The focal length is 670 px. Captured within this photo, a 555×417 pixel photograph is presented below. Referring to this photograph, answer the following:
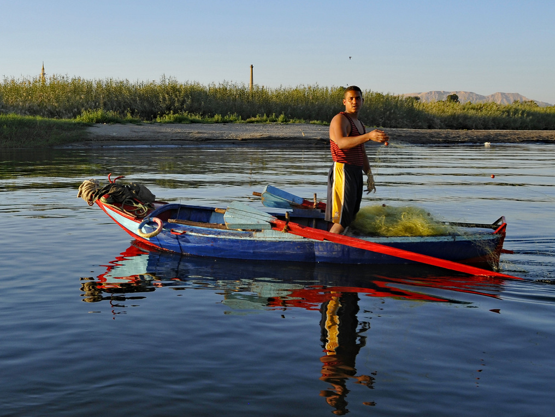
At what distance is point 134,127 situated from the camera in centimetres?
3180

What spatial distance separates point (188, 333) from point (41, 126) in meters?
26.5

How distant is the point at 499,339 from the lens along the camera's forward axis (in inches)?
238

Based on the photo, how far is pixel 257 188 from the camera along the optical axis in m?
15.7

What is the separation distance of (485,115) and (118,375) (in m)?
45.5

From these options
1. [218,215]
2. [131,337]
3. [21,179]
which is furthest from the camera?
[21,179]

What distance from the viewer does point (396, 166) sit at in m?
23.7

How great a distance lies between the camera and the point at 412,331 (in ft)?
20.3

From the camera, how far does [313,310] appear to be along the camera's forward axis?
6.87 m

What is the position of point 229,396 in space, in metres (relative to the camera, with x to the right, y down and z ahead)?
(-0.32, 1.27, 4.47)

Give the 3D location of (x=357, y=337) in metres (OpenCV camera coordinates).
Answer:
(0.71, 1.15, 5.97)

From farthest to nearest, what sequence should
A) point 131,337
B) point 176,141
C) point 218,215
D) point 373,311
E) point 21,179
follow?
point 176,141 → point 21,179 → point 218,215 → point 373,311 → point 131,337

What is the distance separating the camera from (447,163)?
24.7 m

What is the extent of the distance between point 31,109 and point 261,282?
97.3ft

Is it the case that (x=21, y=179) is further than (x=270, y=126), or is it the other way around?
(x=270, y=126)

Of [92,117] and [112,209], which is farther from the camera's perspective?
[92,117]

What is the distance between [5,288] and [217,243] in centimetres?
296

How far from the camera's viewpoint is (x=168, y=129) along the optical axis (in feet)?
105

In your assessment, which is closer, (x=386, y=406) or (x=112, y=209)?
(x=386, y=406)

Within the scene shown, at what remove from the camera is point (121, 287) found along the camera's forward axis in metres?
7.66

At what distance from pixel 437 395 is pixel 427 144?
107 feet

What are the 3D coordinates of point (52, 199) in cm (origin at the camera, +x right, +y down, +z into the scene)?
(-493, -21, 1430)

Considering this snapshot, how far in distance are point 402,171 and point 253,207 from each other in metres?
13.2
